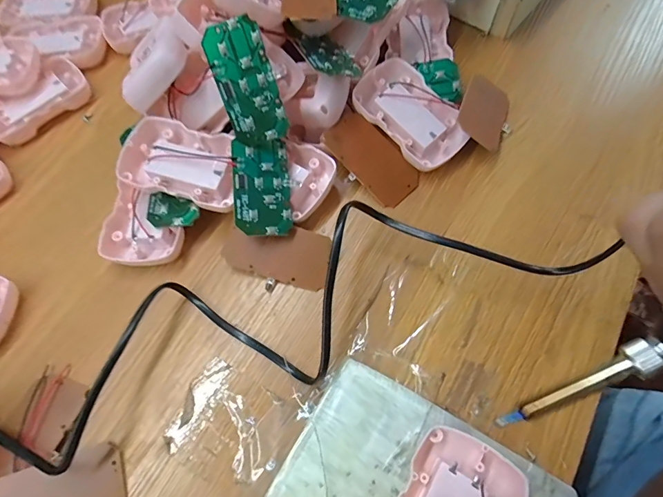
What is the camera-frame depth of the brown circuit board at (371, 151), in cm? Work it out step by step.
Opposite edges: (337, 122), (408, 195)
True size across the view ≈ 7.6 cm
Size in pixels = √((408 − 337)² + (195 − 122)²) = 102 px
Focal length ≈ 390 px
Depth = focal length × true size ÷ size in pixels = 390 × 7.6 ÷ 102 = 29.1 cm
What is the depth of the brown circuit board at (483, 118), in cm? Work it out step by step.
Opposite edges: (491, 82), (475, 141)
True size across the view ≈ 4.8 cm
Size in pixels = √((491 − 475)² + (141 − 82)²) = 61 px
Depth = focal length × true size ÷ size in pixels = 390 × 4.8 ÷ 61 = 30.7 cm
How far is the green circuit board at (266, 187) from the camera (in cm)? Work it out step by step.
Opposite edges: (265, 145), (268, 236)
True size across the view ≈ 6.1 cm
Size in pixels = √((268 − 265)² + (236 − 145)²) = 91 px
Depth = focal length × true size ÷ size in pixels = 390 × 6.1 ÷ 91 = 26.1 cm
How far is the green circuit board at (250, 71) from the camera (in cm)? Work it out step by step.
Opposite edges: (225, 20), (266, 143)
True size across the view ≈ 8.4 cm
Size in pixels = √((266 − 225)² + (143 − 20)²) = 130 px
Depth = focal length × true size ÷ size in pixels = 390 × 8.4 ÷ 130 = 25.2 cm
